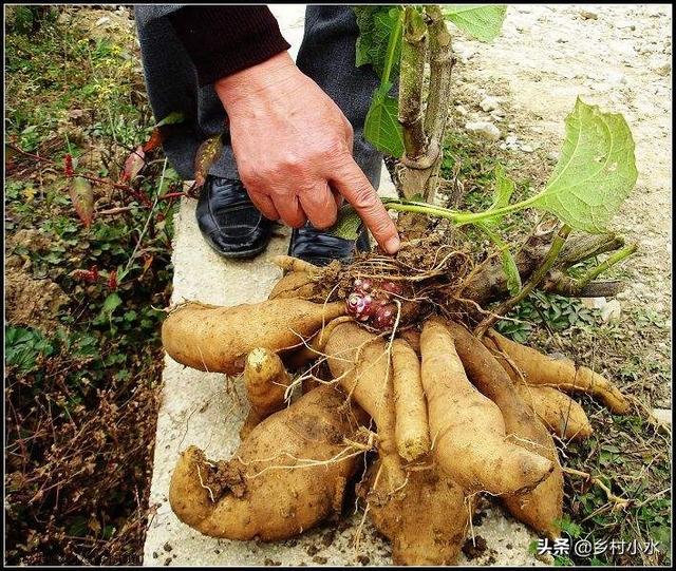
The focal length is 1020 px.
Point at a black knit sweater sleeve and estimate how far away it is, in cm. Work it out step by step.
Location: (227, 38)
Edges: (179, 37), (288, 43)
Apparent size = √((288 - 179)² + (43 - 37)²) = 109 px
True size ≈ 10.8 cm
Distance = focal length × true size / apparent size = 1020 × 10.8 / 109 = 101.1 cm
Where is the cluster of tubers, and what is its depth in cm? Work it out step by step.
Location: (381, 407)
Edges: (169, 354), (625, 411)
Apparent size = √((625 - 169)² + (411 - 354)²) = 460 px
True size ≈ 44.0 cm
Distance = focal length × true size / apparent size = 1020 × 44.0 / 460 = 97.6 cm
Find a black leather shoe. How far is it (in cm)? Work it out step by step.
Location: (325, 246)
Edges: (288, 245), (370, 247)
Apparent size = √((370 - 288)² + (247 - 245)²) = 82 px
True size ≈ 10.0 cm
Distance = focal length × true size / apparent size = 1020 × 10.0 / 82 = 124.4 cm
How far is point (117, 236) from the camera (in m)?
1.36
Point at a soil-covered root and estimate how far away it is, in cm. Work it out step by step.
Location: (519, 432)
Edges: (457, 324), (559, 533)
Apparent size = √((559 - 457)² + (533 - 324)²) = 233 px
True size ≈ 22.4 cm
Distance = focal length × true size / apparent size = 1020 × 22.4 / 233 = 98.1 cm
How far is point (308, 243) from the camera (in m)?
1.25
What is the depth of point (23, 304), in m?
1.24
